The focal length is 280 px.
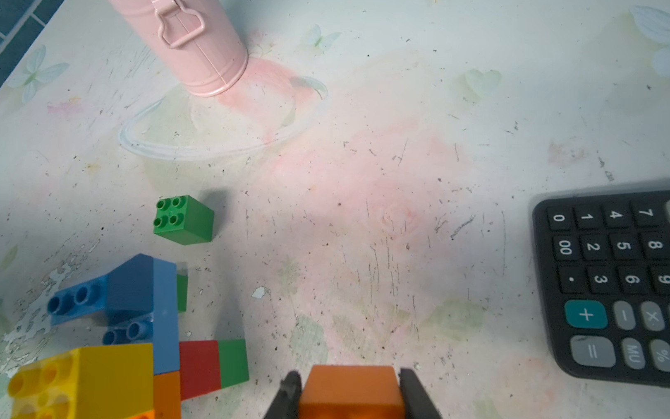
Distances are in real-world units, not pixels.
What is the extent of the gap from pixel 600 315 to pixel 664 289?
0.04m

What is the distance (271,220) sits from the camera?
28.5cm

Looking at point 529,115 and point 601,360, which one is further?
point 529,115

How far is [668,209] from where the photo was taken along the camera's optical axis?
191 mm

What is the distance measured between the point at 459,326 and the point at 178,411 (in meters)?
0.19

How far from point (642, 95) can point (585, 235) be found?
0.495ft

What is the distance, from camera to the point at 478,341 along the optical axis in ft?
0.67

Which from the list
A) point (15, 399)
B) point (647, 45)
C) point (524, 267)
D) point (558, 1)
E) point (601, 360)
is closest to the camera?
point (15, 399)

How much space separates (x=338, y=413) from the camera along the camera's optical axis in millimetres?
71

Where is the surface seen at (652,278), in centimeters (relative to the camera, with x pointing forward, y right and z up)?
(18.0, 21.5, -4.3)

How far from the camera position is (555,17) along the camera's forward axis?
0.30 metres

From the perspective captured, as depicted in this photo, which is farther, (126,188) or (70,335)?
(126,188)

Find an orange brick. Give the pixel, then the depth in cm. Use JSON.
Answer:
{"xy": [351, 412], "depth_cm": 7.1}

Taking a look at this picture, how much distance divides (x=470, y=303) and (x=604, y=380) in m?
0.09

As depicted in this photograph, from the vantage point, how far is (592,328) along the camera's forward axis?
180 mm

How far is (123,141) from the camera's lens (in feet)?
1.24

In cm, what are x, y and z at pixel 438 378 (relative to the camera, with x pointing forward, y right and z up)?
(20.2, 7.8, -11.8)

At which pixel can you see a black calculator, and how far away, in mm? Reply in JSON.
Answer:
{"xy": [638, 283], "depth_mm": 181}

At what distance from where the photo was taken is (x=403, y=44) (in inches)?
13.06
